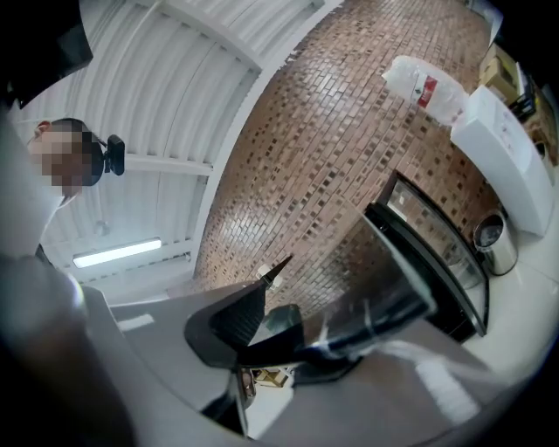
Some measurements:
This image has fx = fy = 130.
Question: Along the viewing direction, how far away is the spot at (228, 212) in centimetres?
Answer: 148.1 centimetres

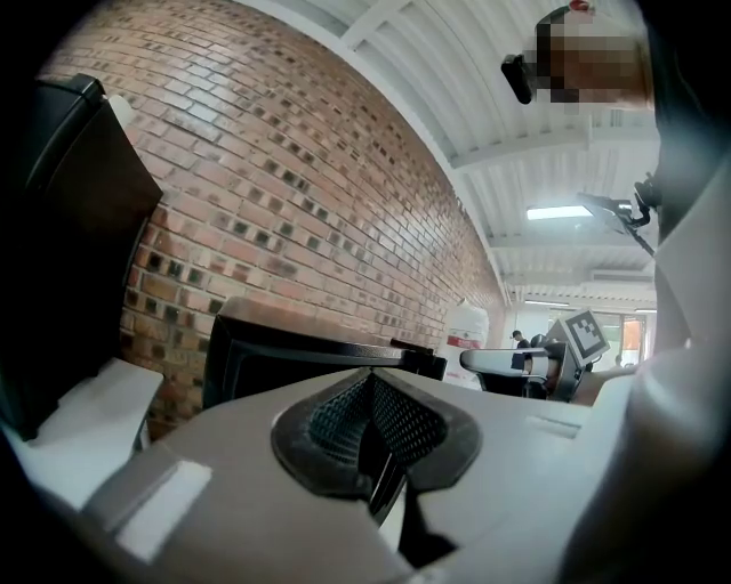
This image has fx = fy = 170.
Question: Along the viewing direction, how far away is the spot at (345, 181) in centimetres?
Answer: 66.0 centimetres

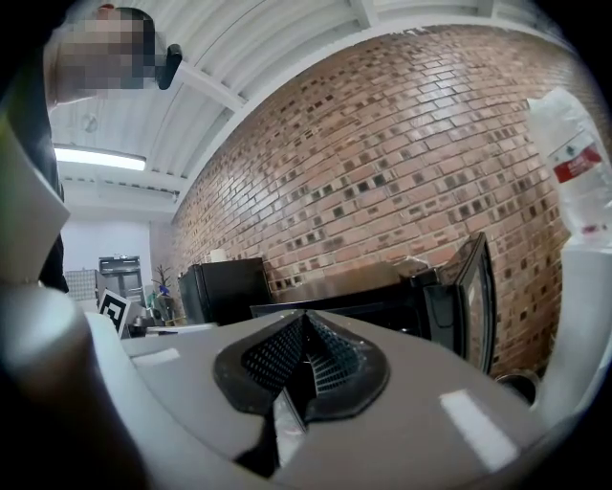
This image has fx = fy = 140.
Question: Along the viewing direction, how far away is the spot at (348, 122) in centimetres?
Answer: 58.4 centimetres

